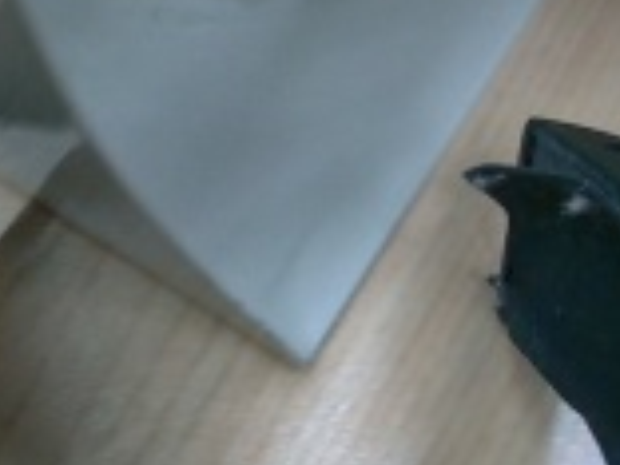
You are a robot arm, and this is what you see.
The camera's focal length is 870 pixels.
The distance from the camera to the spot at column 145, row 264 comes out to eleven centimetres.
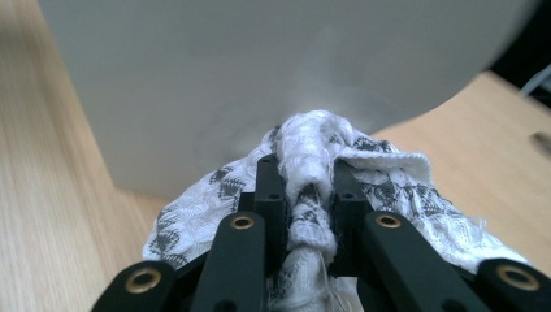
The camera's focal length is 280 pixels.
The distance from the camera to the spot at column 37, row 48 comes out to twenty-four centimetres.
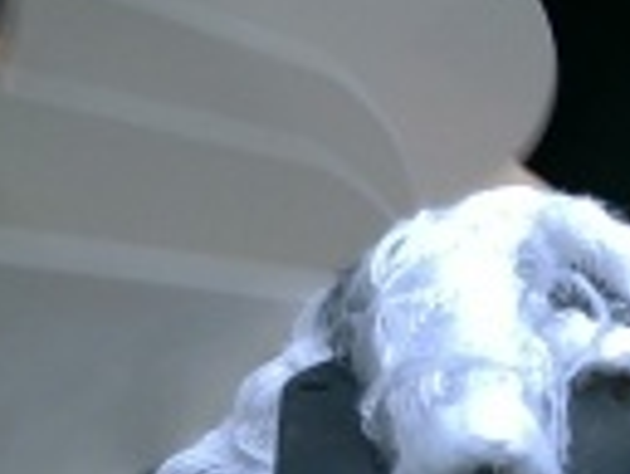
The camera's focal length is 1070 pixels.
The distance from the camera to the spot at column 398, row 339 comes out to nine centimetres.
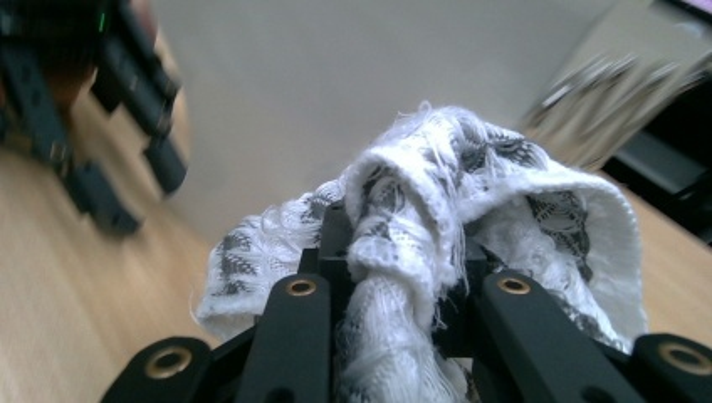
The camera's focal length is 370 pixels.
The distance from the camera to the spot at column 430, row 145 comes out to eight centimetres.
